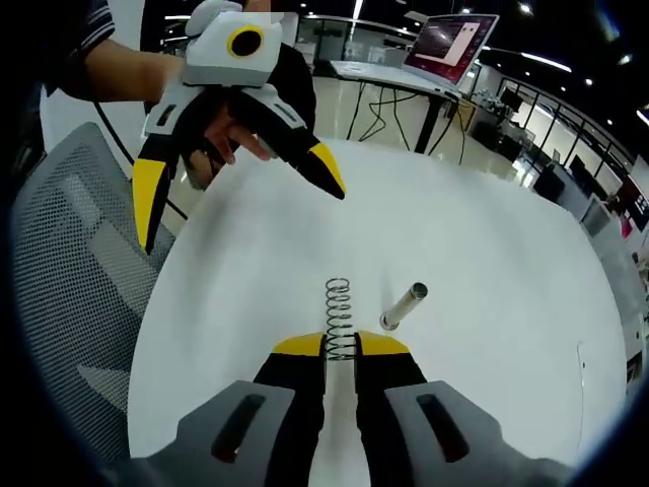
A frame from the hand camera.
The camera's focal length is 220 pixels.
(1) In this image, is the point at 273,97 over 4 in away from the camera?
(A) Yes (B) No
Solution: (A) Yes
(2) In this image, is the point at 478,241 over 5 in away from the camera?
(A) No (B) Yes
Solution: (B) Yes
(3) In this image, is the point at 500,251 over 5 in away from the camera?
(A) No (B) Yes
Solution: (B) Yes
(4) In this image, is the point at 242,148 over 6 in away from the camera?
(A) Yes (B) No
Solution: (A) Yes
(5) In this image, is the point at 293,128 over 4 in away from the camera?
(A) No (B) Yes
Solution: (B) Yes
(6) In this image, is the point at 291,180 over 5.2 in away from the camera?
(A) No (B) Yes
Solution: (B) Yes
